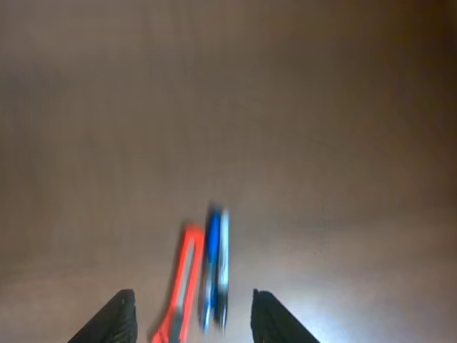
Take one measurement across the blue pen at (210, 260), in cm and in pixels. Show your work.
Real size: about 13.9 cm
Edge pixels: (207, 329), (214, 209)
Size in the image = sqrt((214 - 207)^2 + (329 - 209)^2) = 120 px
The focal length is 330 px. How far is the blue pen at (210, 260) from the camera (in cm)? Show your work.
Distance = focal length * real size / size in the image = 330 * 13.9 / 120 = 38.2 cm
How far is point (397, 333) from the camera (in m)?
0.421
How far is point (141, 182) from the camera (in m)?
0.388
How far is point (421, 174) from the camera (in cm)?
45.0
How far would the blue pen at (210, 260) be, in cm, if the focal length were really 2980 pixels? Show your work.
Distance = focal length * real size / size in the image = 2980 * 13.9 / 120 = 345.2 cm
